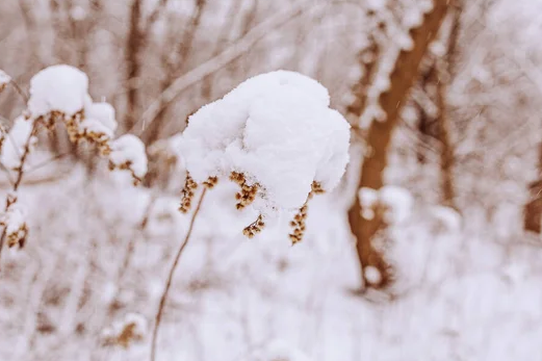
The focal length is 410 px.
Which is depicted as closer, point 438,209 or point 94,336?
point 94,336

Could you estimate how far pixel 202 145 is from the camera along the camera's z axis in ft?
3.81

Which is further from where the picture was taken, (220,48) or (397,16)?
(220,48)

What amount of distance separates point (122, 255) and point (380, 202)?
275cm

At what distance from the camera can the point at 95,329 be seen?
10.5ft

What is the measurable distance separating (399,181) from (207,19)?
210 inches

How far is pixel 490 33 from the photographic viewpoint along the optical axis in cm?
805

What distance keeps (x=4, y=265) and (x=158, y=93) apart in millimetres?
4036

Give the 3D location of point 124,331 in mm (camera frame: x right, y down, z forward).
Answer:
(-675, 694, 1864)

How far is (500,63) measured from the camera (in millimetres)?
8749

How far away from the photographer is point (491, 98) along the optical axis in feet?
27.6

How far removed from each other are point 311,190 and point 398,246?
13.7 ft

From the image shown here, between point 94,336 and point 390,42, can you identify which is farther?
point 390,42

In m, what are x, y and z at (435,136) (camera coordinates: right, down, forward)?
(3.46, -0.92, 8.66)

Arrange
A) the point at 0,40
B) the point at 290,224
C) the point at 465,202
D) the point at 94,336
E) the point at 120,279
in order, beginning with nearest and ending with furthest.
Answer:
the point at 290,224, the point at 120,279, the point at 94,336, the point at 465,202, the point at 0,40

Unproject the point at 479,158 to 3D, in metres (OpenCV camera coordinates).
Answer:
(4.36, -0.46, 8.64)

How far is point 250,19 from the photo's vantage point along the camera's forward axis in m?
7.26

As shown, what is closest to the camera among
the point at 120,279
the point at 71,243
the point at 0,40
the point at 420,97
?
the point at 120,279

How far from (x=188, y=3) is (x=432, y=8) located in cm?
453

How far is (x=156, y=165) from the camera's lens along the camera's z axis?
202 inches

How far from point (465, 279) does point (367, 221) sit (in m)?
1.56

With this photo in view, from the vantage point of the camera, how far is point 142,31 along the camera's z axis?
21.4 ft

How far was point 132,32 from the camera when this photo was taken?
247 inches
